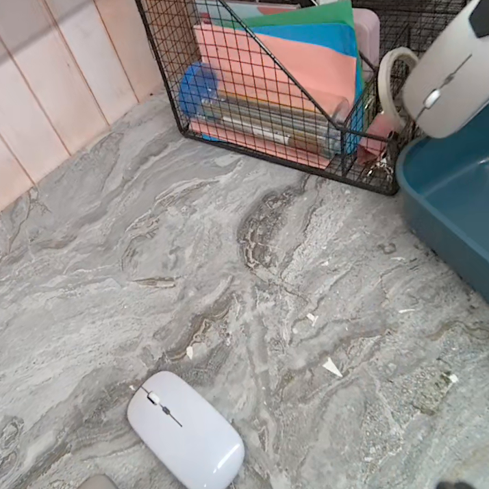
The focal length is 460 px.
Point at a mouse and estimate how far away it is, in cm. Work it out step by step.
Position in the image: (186, 432)
Opposite edges: (139, 386), (232, 480)
Apparent span = √((232 − 139)² + (480 − 386)²) = 132 px
Real span ≈ 10.8 cm
Depth = focal length × real span / apparent span = 460 × 10.8 / 132 = 37.6 cm
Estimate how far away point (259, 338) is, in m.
0.426
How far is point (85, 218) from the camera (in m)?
0.582
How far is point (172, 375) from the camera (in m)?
0.407
